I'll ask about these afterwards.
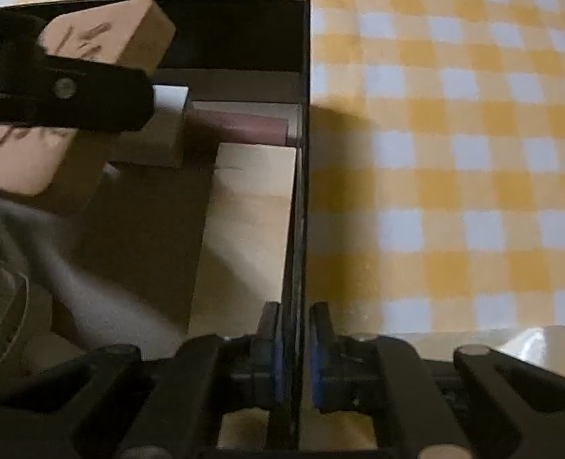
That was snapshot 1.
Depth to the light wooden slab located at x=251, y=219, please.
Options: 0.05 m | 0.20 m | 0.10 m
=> 0.20 m
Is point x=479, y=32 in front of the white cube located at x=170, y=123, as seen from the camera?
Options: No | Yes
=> No
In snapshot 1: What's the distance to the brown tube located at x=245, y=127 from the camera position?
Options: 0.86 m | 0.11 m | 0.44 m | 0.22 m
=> 0.22 m
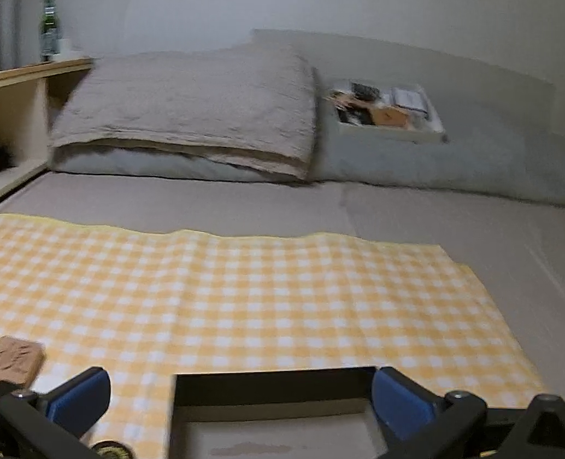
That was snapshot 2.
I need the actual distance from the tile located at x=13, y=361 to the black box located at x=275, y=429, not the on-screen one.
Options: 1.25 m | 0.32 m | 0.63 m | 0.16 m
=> 0.32 m
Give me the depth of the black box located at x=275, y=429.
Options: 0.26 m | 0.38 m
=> 0.38 m
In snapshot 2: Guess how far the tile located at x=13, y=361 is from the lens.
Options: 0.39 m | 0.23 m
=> 0.39 m
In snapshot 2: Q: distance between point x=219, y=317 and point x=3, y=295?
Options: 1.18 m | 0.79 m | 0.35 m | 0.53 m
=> 0.35 m
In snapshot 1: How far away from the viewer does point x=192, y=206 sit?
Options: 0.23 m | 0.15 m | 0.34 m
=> 0.23 m
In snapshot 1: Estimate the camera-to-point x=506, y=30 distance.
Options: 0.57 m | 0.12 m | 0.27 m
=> 0.27 m
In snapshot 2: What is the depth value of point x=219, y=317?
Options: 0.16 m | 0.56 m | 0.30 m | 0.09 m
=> 0.56 m
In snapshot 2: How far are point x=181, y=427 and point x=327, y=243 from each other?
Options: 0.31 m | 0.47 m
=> 0.47 m
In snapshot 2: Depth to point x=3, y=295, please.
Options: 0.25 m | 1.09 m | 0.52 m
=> 0.52 m
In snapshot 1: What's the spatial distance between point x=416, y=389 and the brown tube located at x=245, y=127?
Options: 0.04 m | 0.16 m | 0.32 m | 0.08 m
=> 0.16 m
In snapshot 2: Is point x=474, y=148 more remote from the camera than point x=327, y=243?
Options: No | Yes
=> Yes
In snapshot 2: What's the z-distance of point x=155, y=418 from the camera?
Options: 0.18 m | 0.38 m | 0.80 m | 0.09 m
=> 0.38 m
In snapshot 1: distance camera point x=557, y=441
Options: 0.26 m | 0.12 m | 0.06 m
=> 0.06 m
